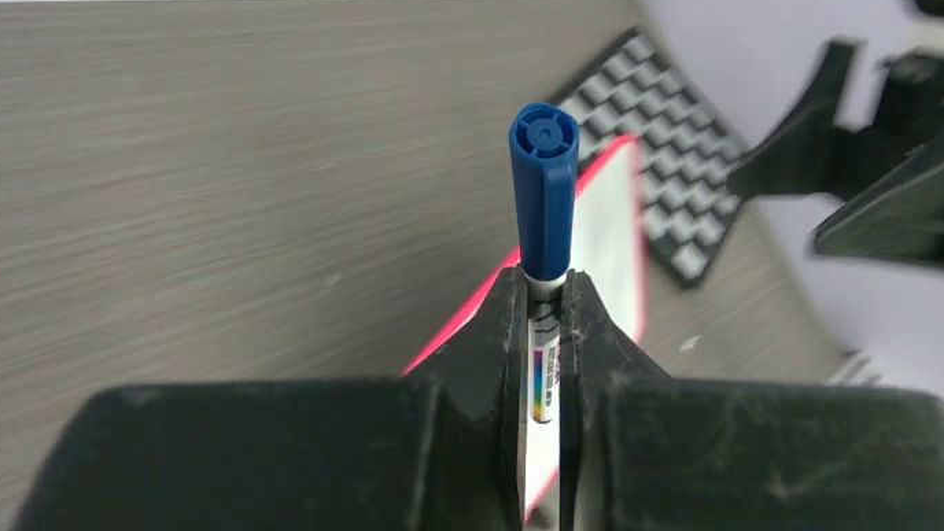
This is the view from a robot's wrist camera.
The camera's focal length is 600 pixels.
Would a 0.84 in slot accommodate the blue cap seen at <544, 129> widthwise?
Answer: Yes
